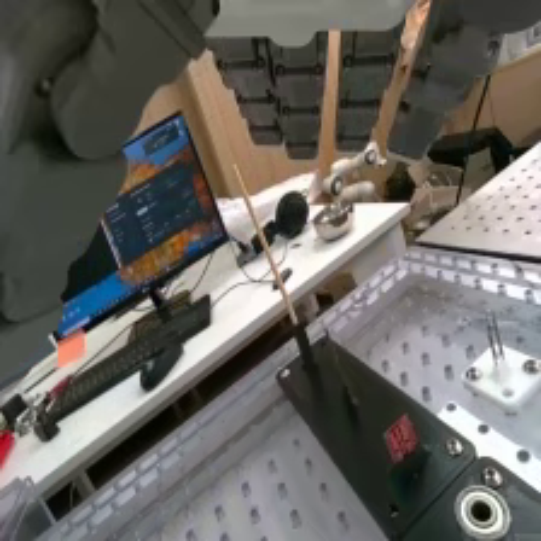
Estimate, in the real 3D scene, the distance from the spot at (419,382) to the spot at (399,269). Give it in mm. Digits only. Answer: 178
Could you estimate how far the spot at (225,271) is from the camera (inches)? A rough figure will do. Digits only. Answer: 43
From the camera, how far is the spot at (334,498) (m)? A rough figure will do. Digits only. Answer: 0.22
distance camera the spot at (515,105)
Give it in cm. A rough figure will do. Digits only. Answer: 232
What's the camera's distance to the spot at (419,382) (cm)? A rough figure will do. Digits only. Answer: 27
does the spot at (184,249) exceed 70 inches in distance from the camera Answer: no
